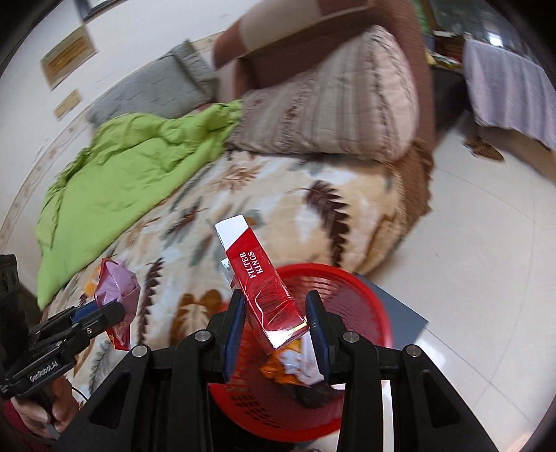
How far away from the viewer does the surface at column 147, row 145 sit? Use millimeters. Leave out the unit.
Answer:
708
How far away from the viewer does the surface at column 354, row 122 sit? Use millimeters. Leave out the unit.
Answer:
315
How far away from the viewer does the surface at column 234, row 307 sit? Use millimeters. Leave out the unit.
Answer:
105
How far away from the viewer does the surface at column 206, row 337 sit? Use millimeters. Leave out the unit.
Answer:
78
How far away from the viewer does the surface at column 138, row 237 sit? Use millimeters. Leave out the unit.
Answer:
526
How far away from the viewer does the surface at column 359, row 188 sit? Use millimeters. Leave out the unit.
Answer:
347
